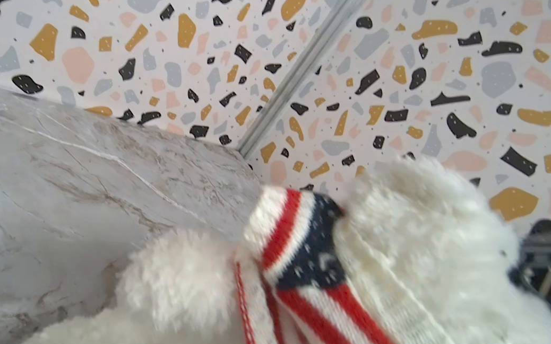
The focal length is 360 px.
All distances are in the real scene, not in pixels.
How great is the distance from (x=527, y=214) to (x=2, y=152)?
32.96 inches

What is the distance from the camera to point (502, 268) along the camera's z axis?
6.81 inches

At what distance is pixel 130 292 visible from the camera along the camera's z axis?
0.173 meters

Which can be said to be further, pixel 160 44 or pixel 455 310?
pixel 160 44

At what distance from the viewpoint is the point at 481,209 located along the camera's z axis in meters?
0.181

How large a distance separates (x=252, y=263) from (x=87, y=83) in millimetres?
573

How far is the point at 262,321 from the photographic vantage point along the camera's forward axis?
161 mm

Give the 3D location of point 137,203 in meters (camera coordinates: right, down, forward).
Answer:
(-0.206, 0.044, 0.498)

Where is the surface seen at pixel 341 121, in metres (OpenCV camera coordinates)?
(0.139, -0.105, 0.895)

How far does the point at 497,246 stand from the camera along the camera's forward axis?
174mm

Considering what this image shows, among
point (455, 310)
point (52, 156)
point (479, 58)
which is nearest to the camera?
point (455, 310)

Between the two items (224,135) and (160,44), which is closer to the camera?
(160,44)

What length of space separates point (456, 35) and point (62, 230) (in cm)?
79.6

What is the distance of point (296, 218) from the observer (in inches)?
6.63

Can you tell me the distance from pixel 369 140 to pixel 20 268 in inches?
28.71

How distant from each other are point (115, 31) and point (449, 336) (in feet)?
2.038

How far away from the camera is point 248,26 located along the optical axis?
76.6 cm

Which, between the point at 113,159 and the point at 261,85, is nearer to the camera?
the point at 113,159

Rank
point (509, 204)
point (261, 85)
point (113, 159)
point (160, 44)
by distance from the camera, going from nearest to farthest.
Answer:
1. point (113, 159)
2. point (160, 44)
3. point (509, 204)
4. point (261, 85)

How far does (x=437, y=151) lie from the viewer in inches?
31.54

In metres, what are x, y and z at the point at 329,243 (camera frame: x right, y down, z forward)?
(0.022, 0.031, 0.169)

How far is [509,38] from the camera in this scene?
2.559 ft

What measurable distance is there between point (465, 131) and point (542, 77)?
0.429ft
